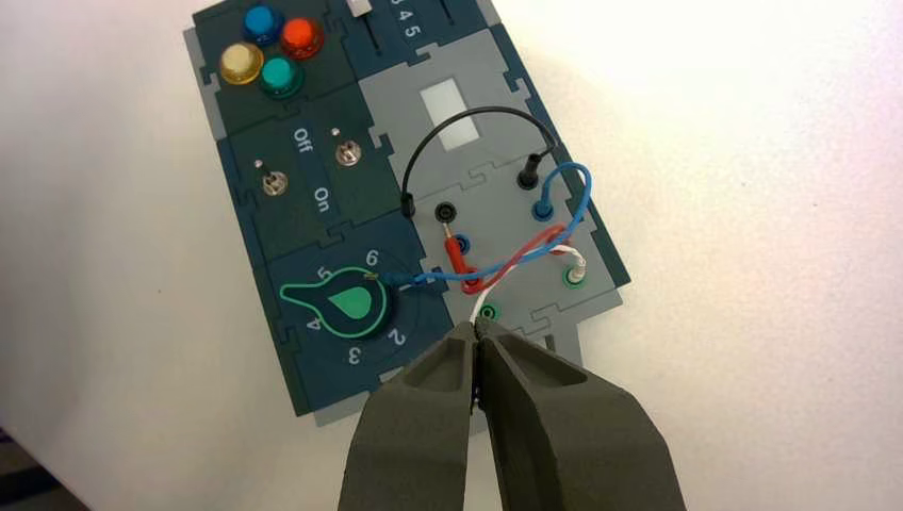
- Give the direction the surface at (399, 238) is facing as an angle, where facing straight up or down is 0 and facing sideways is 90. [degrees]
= 1
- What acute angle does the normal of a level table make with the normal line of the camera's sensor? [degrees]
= 13
